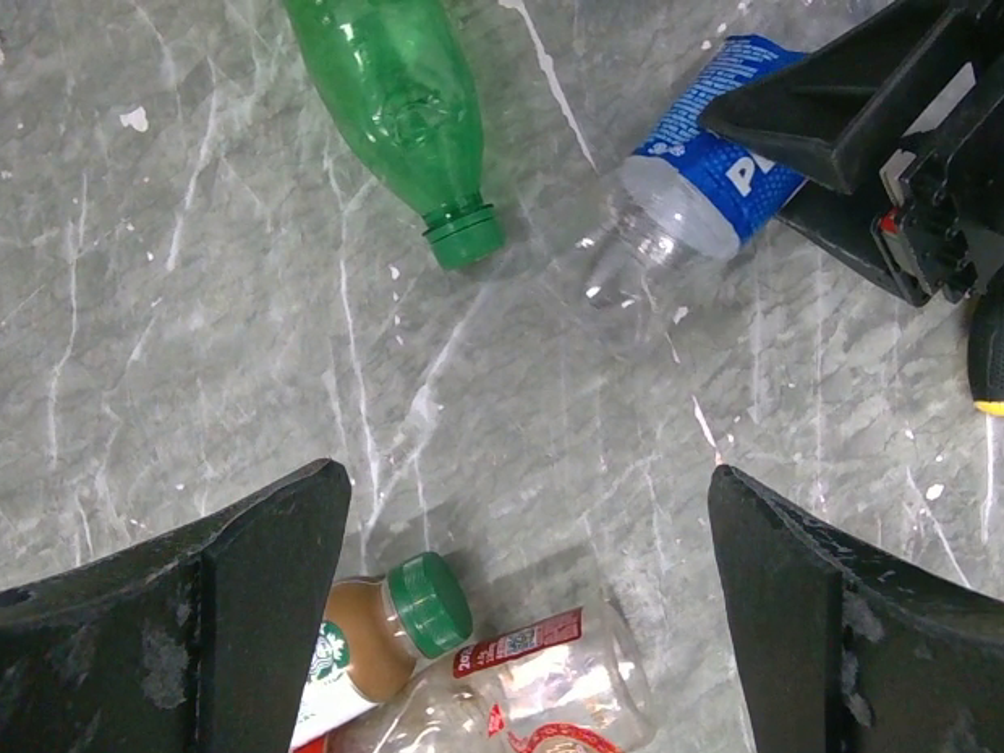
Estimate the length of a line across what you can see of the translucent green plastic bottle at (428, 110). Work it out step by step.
Real size ≈ 5.3 cm
Edges: (349, 143), (475, 91)
Size in pixels = √((475 − 349)² + (143 − 91)²) = 136 px
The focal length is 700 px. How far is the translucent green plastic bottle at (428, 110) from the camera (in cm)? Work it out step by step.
Distance from the camera = focal length × real size ÷ size in pixels = 700 × 5.3 ÷ 136 = 27.3 cm
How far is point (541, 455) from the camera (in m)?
0.315
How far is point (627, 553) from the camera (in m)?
0.315
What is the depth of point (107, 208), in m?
0.312
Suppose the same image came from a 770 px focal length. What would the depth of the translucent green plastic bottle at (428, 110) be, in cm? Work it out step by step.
Distance from the camera = focal length × real size ÷ size in pixels = 770 × 5.3 ÷ 136 = 30.0 cm
